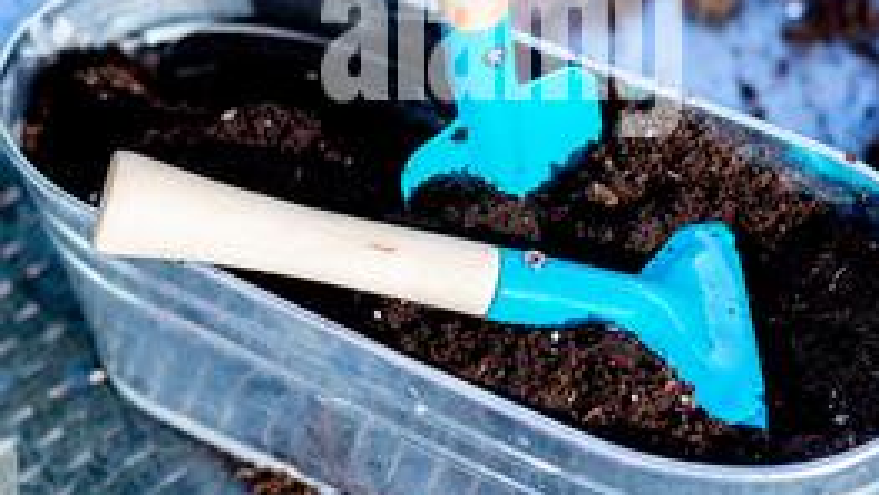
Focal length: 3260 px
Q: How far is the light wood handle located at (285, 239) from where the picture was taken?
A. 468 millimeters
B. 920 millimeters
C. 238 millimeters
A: B.
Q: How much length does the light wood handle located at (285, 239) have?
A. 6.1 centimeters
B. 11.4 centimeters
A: B.
